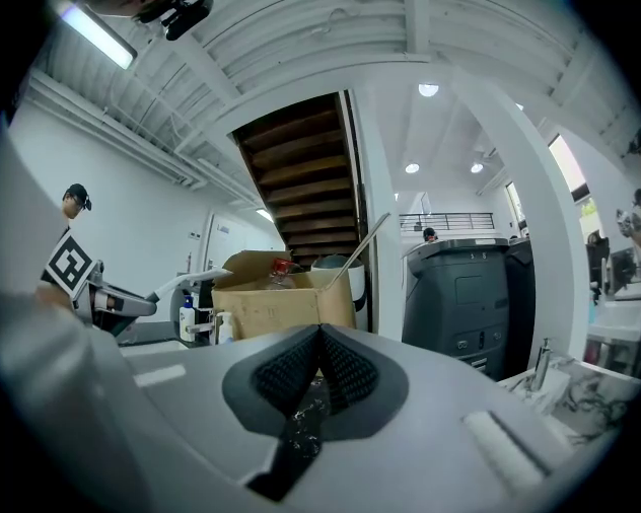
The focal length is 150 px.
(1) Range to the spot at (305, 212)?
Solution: Close to 2.06 m.
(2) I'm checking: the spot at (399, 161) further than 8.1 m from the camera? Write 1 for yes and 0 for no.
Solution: 0
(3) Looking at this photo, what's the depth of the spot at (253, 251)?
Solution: Its depth is about 0.65 m.
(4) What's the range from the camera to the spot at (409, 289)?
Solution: 0.81 m, roughly.
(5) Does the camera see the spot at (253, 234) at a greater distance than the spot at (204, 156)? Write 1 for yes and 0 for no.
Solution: 1
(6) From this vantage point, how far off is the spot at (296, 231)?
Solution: 2.37 m, roughly.
